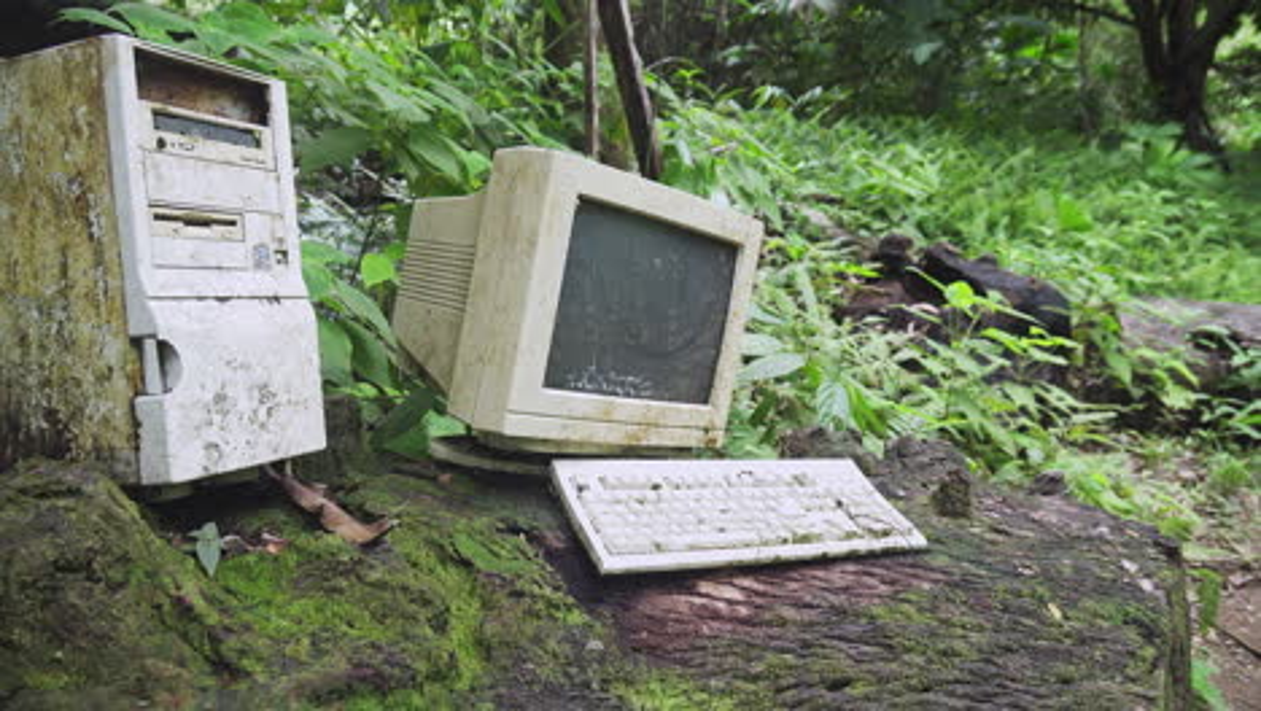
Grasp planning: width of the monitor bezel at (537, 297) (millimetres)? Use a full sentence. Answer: In reality, the monitor bezel at (537, 297) is 336 millimetres wide.
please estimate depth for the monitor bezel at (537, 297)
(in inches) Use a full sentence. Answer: Looking through the camera, the monitor bezel at (537, 297) is about 47.8 inches away.
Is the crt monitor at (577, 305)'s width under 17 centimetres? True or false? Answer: false
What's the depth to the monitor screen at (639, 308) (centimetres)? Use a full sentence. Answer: In this image, the depth of the monitor screen at (639, 308) is roughly 137.2 centimetres.
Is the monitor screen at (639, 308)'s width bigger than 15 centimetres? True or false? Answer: true
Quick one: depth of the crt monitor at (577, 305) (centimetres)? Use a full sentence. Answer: From the lens, the crt monitor at (577, 305) is about 128.7 centimetres away.
